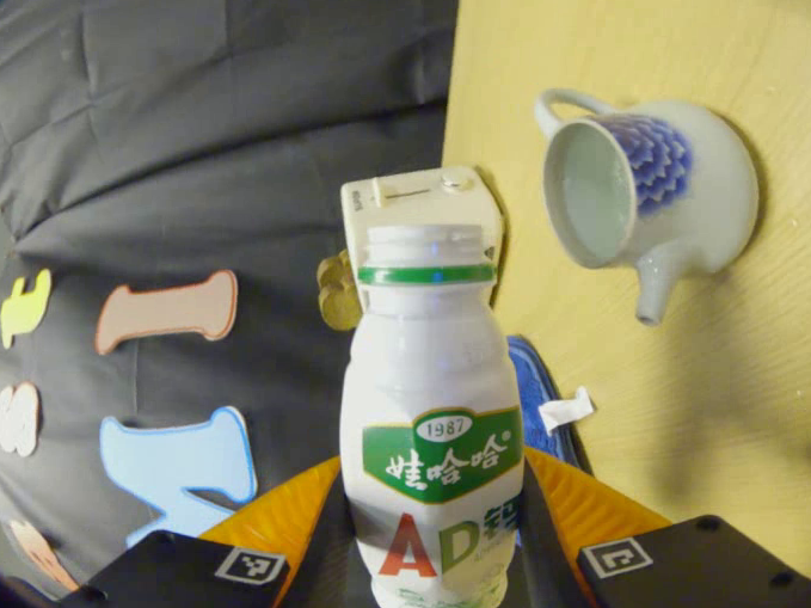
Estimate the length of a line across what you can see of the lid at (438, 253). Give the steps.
Real size: about 3.3 cm
Opposite edges: (365, 255), (485, 253)
Size in pixels = sqrt((485 - 365)^2 + (255 - 253)^2) = 120 px
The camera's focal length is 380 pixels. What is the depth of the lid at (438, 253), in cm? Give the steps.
Depth = focal length * real size / size in pixels = 380 * 3.3 / 120 = 10.4 cm
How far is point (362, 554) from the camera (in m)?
0.108
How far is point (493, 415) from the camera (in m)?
0.099
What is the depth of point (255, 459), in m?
0.462
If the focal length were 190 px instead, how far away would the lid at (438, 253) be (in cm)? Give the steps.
Depth = focal length * real size / size in pixels = 190 * 3.3 / 120 = 5.2 cm
